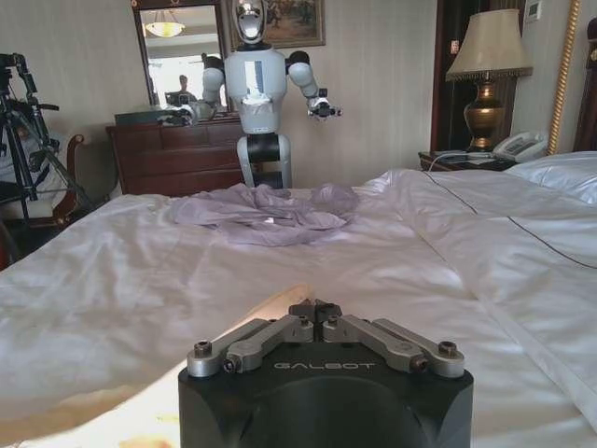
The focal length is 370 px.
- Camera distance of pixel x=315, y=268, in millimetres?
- Approx. 790 millimetres
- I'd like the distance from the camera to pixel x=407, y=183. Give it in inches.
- Approx. 48.7 inches
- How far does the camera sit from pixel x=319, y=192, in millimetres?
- Approx. 1222 millimetres
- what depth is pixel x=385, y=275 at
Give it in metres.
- Approx. 0.709 metres
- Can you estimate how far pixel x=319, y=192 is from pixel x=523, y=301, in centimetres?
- Approx. 75.6 centimetres
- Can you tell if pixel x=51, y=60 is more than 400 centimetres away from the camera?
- No
